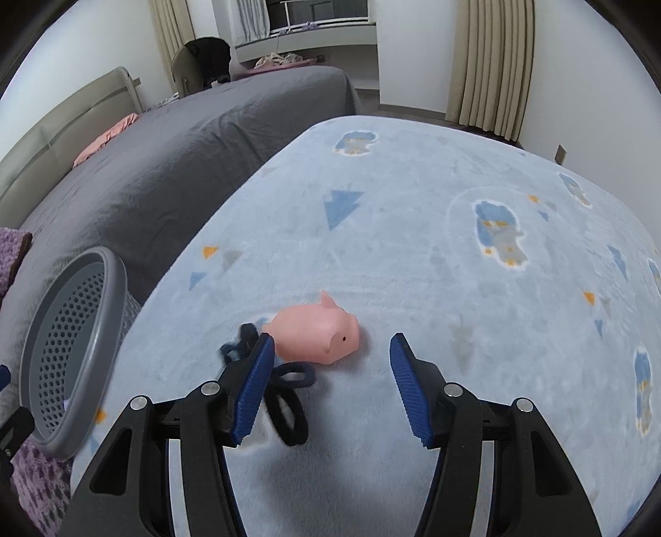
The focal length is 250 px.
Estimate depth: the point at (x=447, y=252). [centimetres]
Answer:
Along the camera's viewing axis, the point at (x=447, y=252) is 17.7 centimetres out.
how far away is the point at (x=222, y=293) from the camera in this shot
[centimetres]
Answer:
The range from the camera to the point at (x=222, y=293) is 17.3 centimetres.
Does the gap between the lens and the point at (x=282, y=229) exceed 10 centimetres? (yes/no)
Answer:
Yes.
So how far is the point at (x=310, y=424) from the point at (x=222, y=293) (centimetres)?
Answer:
distance from the point at (x=310, y=424) to the point at (x=222, y=293) is roughly 11.0 centimetres
